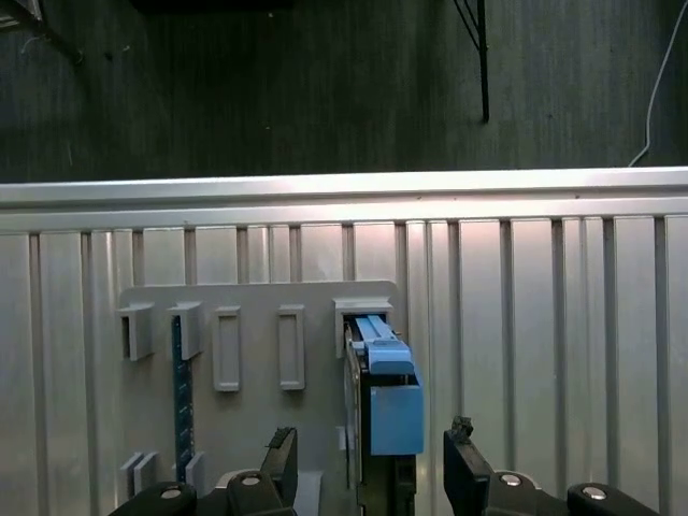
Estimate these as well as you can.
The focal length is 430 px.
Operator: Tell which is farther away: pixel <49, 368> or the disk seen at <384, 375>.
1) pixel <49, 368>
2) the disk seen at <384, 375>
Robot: 1)
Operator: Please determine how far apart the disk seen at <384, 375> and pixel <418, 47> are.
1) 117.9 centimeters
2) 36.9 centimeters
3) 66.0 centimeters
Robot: 1)
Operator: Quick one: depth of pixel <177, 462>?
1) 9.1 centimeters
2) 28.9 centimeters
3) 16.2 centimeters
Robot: 2)
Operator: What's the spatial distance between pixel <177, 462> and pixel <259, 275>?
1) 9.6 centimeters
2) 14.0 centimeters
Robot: 2)
